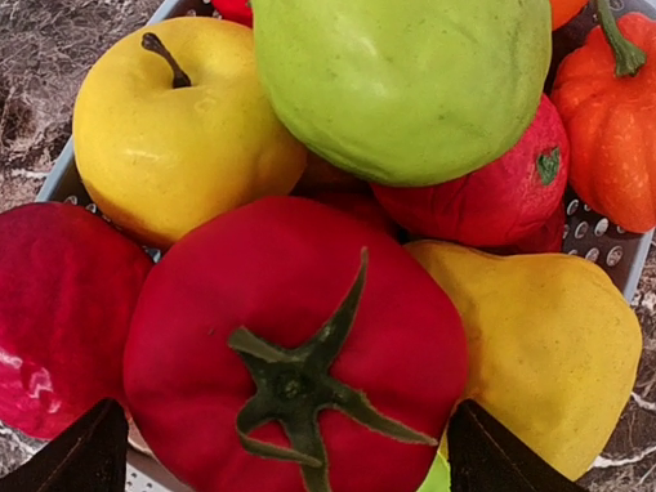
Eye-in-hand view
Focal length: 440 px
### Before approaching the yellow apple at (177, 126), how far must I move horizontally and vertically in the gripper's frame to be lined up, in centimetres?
3 centimetres to the left; 6 centimetres up

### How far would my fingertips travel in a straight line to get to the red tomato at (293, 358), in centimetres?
3 centimetres

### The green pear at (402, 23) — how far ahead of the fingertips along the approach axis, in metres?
0.01 metres

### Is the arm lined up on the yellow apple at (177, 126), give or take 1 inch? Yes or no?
No

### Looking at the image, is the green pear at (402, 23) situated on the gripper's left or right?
Right

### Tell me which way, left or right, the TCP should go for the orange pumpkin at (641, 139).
Right

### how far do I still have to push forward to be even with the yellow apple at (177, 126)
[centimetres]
4 centimetres

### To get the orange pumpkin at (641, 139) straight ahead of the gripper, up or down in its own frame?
Up

